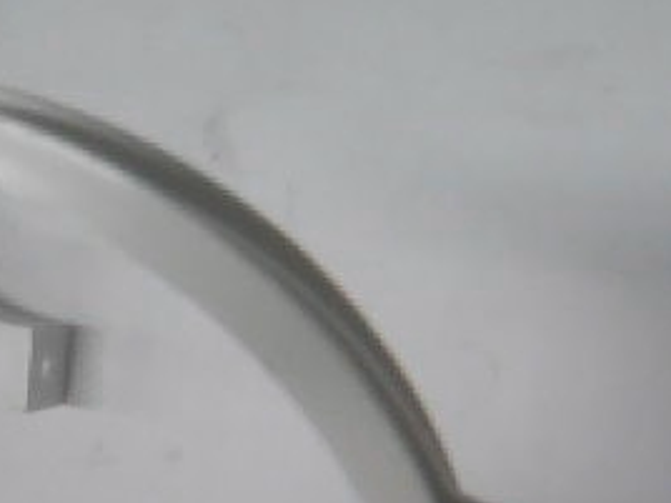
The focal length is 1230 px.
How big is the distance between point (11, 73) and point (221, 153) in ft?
0.193

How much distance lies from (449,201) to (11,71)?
118mm

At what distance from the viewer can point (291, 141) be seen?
1.044ft

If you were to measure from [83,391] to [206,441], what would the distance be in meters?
0.035

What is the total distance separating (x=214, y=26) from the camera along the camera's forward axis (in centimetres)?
32.4

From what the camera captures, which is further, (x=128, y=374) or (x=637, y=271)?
(x=128, y=374)

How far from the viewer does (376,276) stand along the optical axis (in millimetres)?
312

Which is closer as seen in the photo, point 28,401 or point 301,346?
point 301,346

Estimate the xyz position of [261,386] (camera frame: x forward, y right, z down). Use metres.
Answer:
(0.318, -0.019, 0.035)

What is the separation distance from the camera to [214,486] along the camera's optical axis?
32.0cm

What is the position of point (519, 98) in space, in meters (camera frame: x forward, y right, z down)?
(0.305, 0.045, -0.038)

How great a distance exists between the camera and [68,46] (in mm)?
332

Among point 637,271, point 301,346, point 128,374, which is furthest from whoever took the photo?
point 128,374

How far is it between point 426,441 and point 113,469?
230mm

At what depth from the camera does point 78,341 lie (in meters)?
0.330

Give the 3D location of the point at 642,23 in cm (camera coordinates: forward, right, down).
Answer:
(29.9, 7.5, -5.6)

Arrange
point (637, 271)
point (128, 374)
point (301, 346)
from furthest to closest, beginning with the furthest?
point (128, 374), point (637, 271), point (301, 346)

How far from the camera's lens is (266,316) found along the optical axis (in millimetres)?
107

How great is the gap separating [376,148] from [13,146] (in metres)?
0.210

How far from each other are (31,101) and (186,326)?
20.8 centimetres

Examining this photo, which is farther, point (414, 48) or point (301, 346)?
point (414, 48)

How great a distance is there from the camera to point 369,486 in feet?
0.349

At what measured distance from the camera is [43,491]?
331 millimetres
